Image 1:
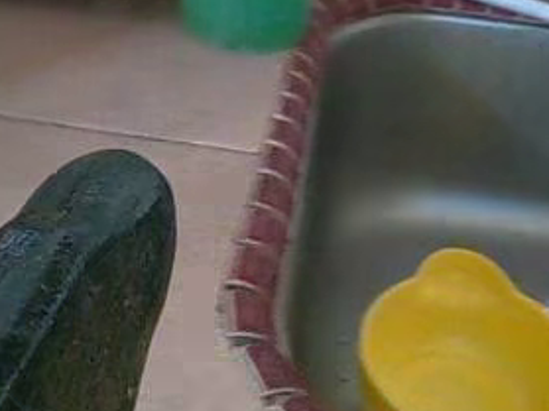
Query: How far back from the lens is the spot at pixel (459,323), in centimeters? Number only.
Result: 39.9
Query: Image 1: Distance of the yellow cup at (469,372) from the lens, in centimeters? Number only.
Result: 38.0
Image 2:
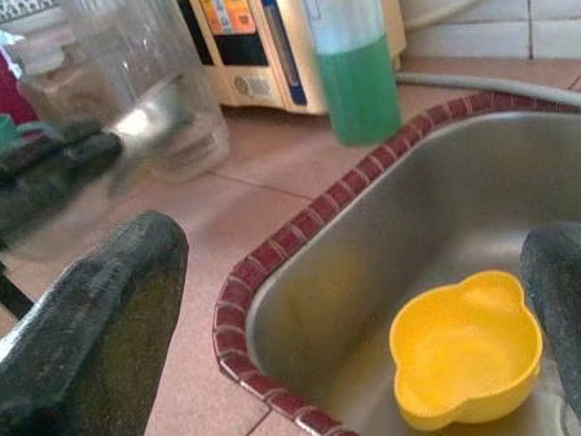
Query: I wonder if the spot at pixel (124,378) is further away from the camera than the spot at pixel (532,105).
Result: no
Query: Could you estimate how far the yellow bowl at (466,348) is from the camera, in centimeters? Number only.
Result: 39.8
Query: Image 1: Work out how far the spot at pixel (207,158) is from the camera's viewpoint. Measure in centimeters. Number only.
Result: 29.2
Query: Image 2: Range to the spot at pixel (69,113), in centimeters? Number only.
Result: 46.8
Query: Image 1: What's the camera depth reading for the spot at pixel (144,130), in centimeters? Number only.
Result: 30.1
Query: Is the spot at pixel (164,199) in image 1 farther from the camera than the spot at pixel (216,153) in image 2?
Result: no
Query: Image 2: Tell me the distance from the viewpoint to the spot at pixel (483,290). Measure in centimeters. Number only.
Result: 41.0
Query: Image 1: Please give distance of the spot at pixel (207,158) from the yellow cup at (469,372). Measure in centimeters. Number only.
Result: 17.7
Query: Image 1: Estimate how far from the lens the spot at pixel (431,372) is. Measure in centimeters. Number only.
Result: 37.4
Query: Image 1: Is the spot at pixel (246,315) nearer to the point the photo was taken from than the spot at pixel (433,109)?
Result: yes
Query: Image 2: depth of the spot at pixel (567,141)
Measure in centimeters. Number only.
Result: 40.3
